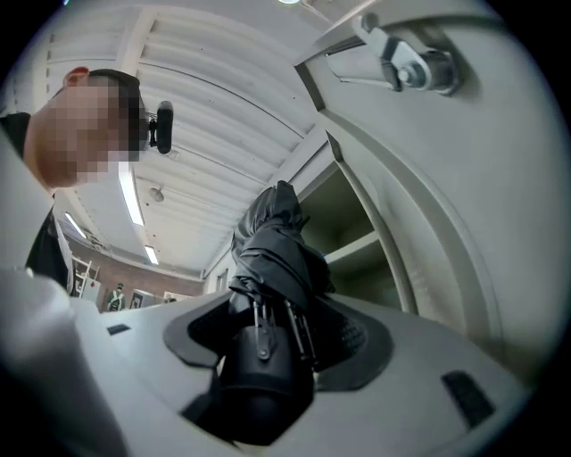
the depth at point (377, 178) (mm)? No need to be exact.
Close to 139 mm.
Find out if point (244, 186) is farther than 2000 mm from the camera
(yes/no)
no
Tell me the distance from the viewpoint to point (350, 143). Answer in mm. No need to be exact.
I'd say 172 mm.
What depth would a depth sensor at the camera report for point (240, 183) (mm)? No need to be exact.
The camera is 1609 mm from point (240, 183).
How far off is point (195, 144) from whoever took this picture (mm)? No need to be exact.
Estimated at 1127 mm.
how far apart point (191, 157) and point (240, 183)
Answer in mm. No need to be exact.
Close to 647 mm.
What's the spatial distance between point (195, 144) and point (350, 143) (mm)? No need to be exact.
Around 1565 mm.
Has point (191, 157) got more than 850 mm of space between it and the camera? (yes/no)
yes
